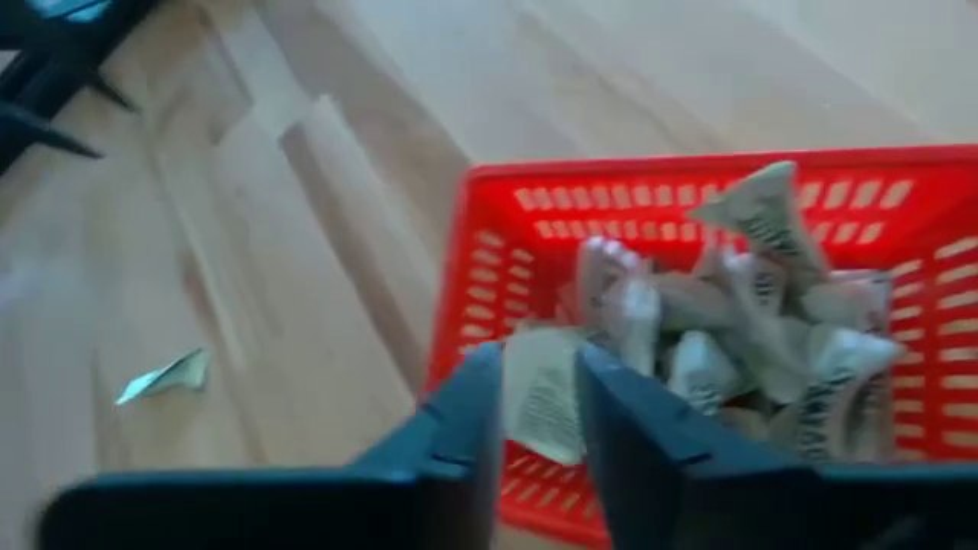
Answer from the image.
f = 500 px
Query: Should the gripper move to the right or to the left in order to line up with the small square red plastic bin @ (x=888, y=199)?
Result: right
Query: Judging by the camera view, is the packet @ (x=755, y=211) farther away than 0.1 meters from the gripper's fingertips, straight-line? Return a boolean.
Result: False
